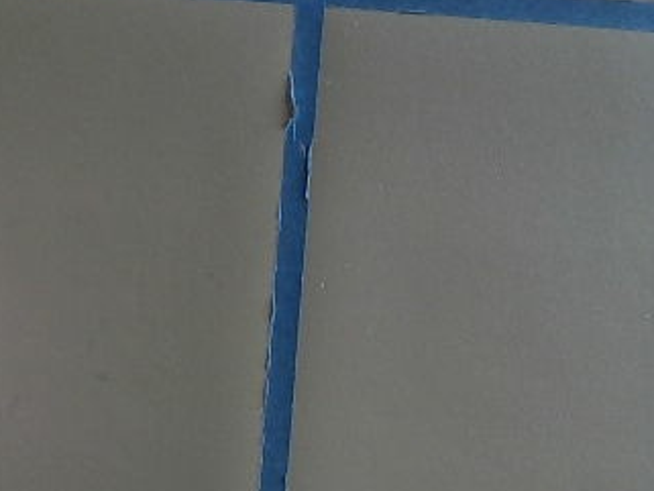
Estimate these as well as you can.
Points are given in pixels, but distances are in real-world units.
dist the point at (x=3, y=343) to the point at (x=406, y=386) - 14 centimeters
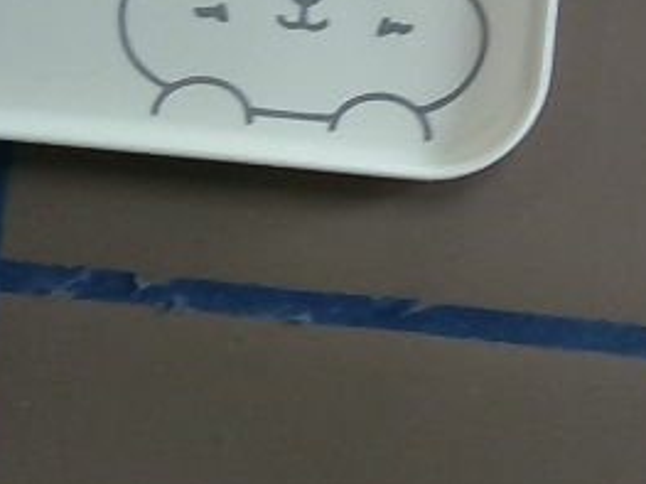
dist the point at (x=497, y=391) to the point at (x=406, y=136) - 8 centimeters
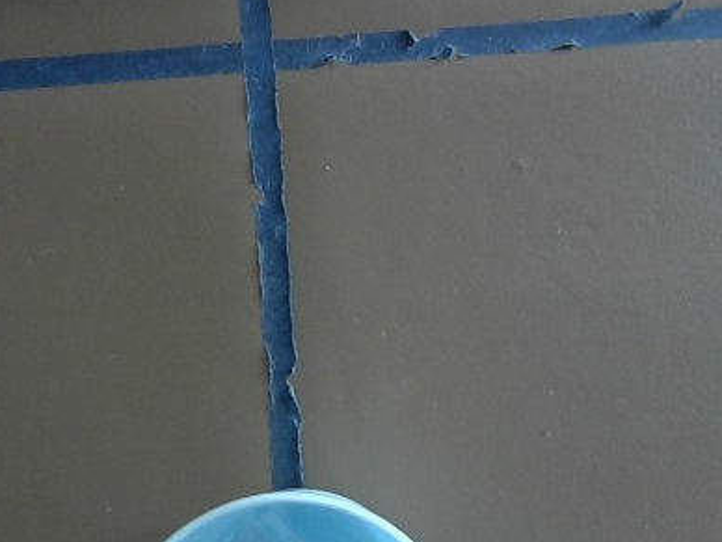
dist the point at (x=155, y=131) to the point at (x=415, y=239) - 9 centimeters
